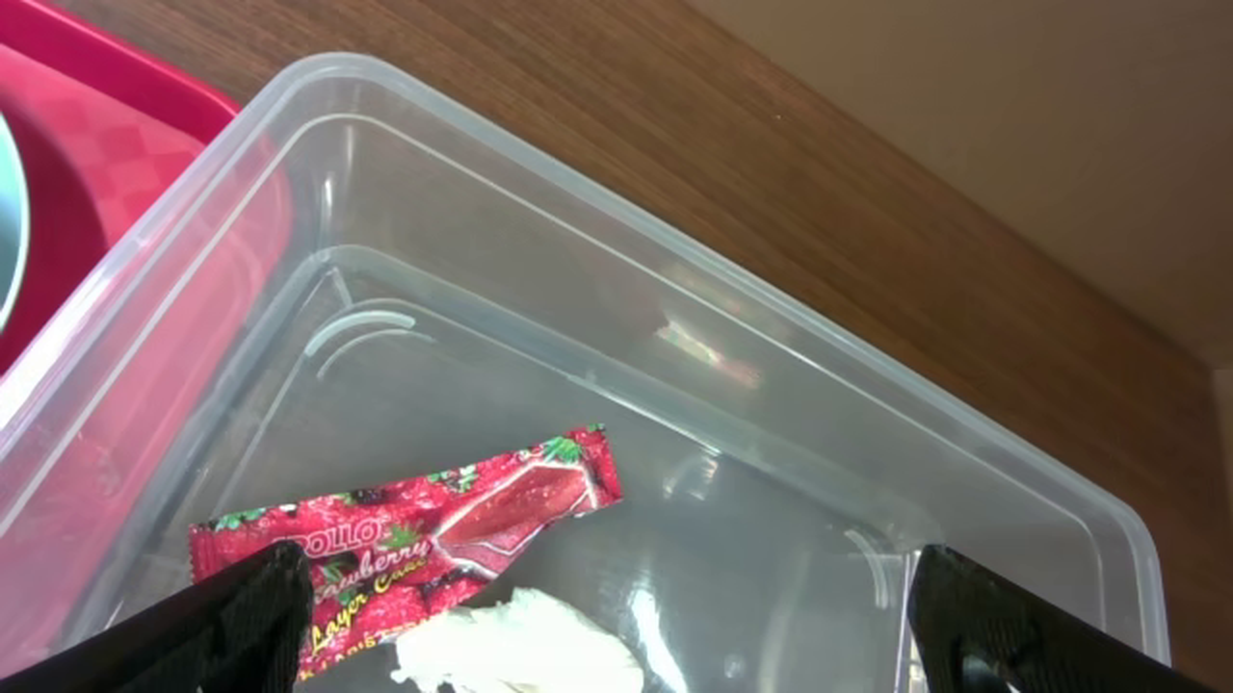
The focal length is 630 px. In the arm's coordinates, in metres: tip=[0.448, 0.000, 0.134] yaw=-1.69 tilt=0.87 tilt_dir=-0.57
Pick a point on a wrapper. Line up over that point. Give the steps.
Wrapper: pixel (417, 511)
Spot straight below the gripper: (441, 563)
Error right in the picture ≈ -0.008 m
Error up in the picture ≈ 0.016 m
Picture right, in the arm's axes = (cos(yaw), sin(yaw)) = (cos(-1.69), sin(-1.69)) = (-0.119, -0.993)
Picture up, in the arm's axes = (-sin(yaw), cos(yaw)) = (0.993, -0.119)
Move = error right × picture right + error up × picture up = -0.008 × (-0.119, -0.993) + 0.016 × (0.993, -0.119) = (0.017, 0.006) m
New position = tip + move = (0.448, 0.000) + (0.017, 0.006) = (0.465, 0.006) m
Distance to move = √(0.017² + 0.006²) = 0.018 m
Already lined up (within 0.02 m)? 0.018 < 0.02, so yes
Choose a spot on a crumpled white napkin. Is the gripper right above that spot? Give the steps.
Crumpled white napkin: pixel (513, 645)
Spot straight below the gripper: (441, 563)
Error right in the picture ≈ 0.024 m
Error up in the picture ≈ -0.023 m
Picture right, in the arm's axes = (cos(yaw), sin(yaw)) = (cos(-1.69), sin(-1.69)) = (-0.119, -0.993)
Picture up, in the arm's axes = (-sin(yaw), cos(yaw)) = (0.993, -0.119)
Move = error right × picture right + error up × picture up = 0.024 × (-0.119, -0.993) + (-0.023) × (0.993, -0.119) = (-0.026, -0.021) m
New position = tip + move = (0.448, 0.000) + (-0.026, -0.021) = (0.422, -0.021) m
Distance to move = √((-0.026)² + (-0.021)²) = 0.033 m
Lined up (within 0.02 m)? 0.033 ≥ 0.02, so no
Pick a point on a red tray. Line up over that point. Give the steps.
Red tray: pixel (116, 133)
Spot straight below the gripper: (441, 563)
Error right in the picture ≈ -0.116 m
Error up in the picture ≈ 0.134 m
Picture right, in the arm's axes = (cos(yaw), sin(yaw)) = (cos(-1.69), sin(-1.69)) = (-0.119, -0.993)
Picture up, in the arm's axes = (-sin(yaw), cos(yaw)) = (0.993, -0.119)
Move = error right × picture right + error up × picture up = -0.116 × (-0.119, -0.993) + 0.134 × (0.993, -0.119) = (0.147, 0.099) m
New position = tip + move = (0.448, 0.000) + (0.147, 0.099) = (0.595, 0.099) m
Distance to move = √(0.147² + 0.099²) = 0.177 m
Already lined up (within 0.02 m)? 0.177 ≥ 0.02, so no
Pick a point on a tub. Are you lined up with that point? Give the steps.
Tub: pixel (773, 330)
Spot straight below the gripper: (441, 563)
Error right in the picture ≈ 0.077 m
Error up in the picture ≈ 0.068 m
Picture right, in the arm's axes = (cos(yaw), sin(yaw)) = (cos(-1.69), sin(-1.69)) = (-0.119, -0.993)
Picture up, in the arm's axes = (-sin(yaw), cos(yaw)) = (0.993, -0.119)
Move = error right × picture right + error up × picture up = 0.077 × (-0.119, -0.993) + 0.068 × (0.993, -0.119) = (0.058, -0.085) m
New position = tip + move = (0.448, 0.000) + (0.058, -0.085) = (0.506, -0.085) m
Distance to move = √(0.058² + (-0.085)²) = 0.103 m
Lined up (within 0.02 m)? 0.103 ≥ 0.02, so no
